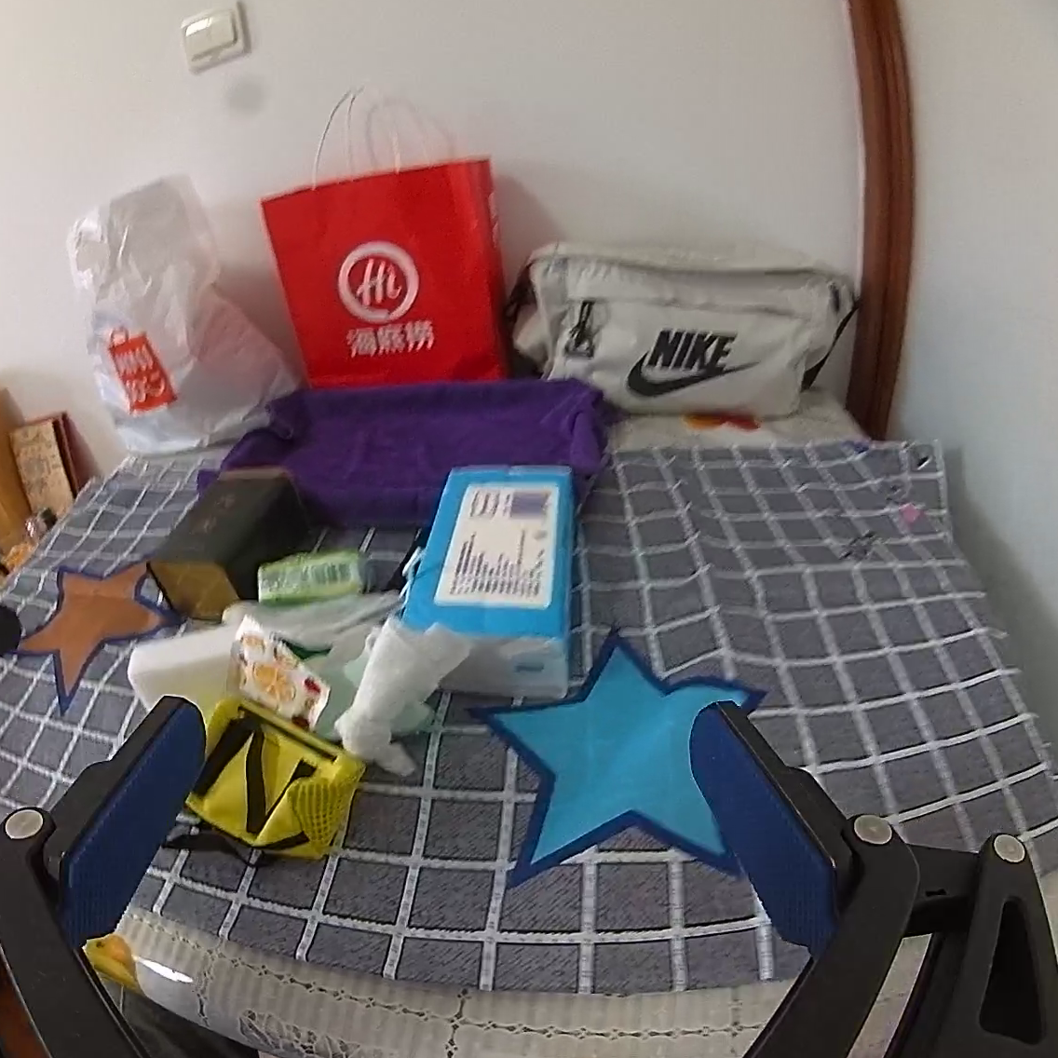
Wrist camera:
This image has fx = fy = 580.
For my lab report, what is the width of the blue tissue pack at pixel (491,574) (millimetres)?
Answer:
Around 92 millimetres
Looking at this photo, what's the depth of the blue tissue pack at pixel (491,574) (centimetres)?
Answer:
Around 32.8 centimetres
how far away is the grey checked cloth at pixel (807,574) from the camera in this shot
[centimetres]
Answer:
Around 35.5 centimetres
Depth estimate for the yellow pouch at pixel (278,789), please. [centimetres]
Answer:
Around 27.6 centimetres
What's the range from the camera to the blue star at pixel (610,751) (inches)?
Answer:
Around 11.1 inches
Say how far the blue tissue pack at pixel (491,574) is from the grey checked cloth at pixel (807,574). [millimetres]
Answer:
Around 235 millimetres
